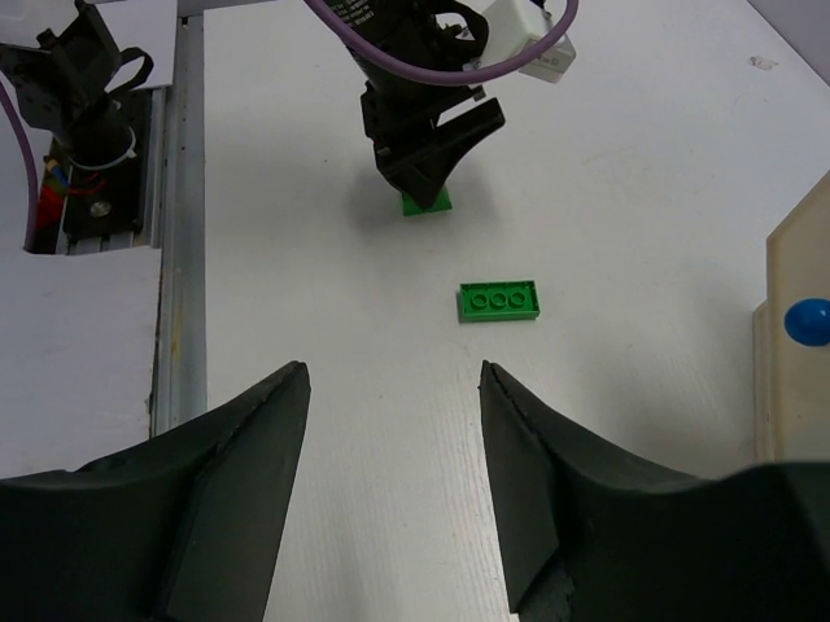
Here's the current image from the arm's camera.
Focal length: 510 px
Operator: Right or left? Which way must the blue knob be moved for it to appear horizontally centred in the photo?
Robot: Left.
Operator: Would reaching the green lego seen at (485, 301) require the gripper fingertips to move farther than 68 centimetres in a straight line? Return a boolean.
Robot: False
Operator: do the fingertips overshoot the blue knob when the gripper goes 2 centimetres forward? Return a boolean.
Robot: False
